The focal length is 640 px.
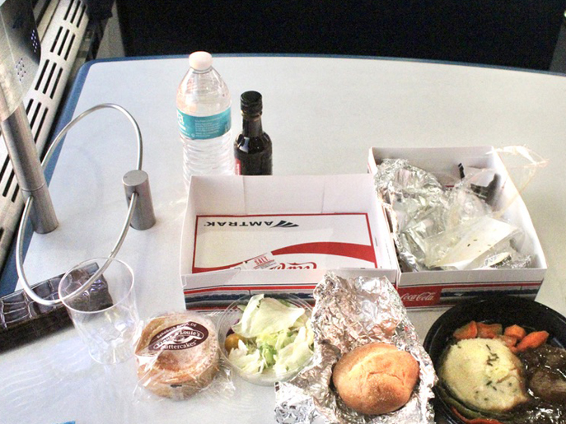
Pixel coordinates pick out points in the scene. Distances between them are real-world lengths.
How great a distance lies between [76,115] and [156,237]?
1.30ft

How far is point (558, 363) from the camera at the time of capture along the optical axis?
87cm

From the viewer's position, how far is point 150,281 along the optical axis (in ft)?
3.44

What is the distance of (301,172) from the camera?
125 centimetres

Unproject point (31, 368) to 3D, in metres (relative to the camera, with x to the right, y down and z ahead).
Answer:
(-0.35, 0.22, 0.93)

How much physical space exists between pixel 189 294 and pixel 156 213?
276mm

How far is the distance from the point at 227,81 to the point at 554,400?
97 centimetres

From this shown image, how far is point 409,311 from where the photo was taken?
3.23 ft

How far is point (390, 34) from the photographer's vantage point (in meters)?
1.92

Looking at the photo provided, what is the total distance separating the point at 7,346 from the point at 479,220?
75 centimetres

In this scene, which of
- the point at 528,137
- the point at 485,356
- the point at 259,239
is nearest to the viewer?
the point at 485,356

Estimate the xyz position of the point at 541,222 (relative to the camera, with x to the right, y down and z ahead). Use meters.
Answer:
(0.48, 0.02, 1.14)

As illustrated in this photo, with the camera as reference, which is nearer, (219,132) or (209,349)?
(209,349)

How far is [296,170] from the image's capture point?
4.13 feet

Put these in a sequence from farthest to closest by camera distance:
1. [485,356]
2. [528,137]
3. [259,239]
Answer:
[528,137] → [259,239] → [485,356]

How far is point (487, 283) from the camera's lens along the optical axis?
925mm

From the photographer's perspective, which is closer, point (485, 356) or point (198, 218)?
point (485, 356)

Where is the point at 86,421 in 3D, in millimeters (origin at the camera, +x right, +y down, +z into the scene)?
(-259, 278, 867)

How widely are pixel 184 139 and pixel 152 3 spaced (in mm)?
905

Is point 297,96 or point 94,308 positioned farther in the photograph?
point 297,96

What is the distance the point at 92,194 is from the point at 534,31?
1389 millimetres

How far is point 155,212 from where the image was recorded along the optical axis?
118 centimetres

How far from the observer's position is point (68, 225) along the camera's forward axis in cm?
114
